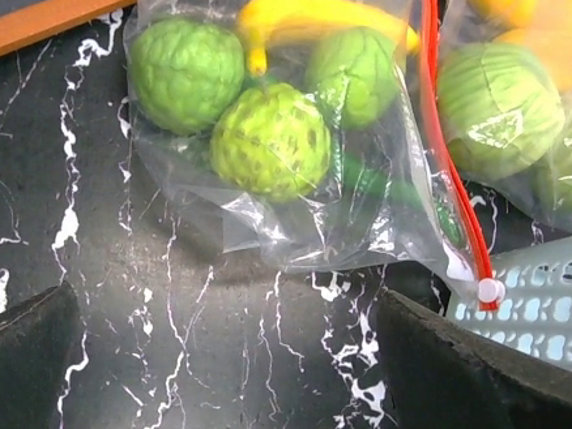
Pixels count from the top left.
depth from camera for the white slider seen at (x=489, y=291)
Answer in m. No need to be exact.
That's 0.35 m.
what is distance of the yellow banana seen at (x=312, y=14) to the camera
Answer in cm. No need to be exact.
I'd say 35 cm.
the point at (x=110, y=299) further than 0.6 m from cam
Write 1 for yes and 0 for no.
0
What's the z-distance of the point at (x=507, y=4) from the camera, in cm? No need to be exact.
Roughly 43 cm from the viewpoint.
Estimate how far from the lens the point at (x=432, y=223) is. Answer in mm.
That's 308 mm.
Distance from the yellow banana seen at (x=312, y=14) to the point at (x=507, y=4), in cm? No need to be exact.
Estimated: 18 cm.
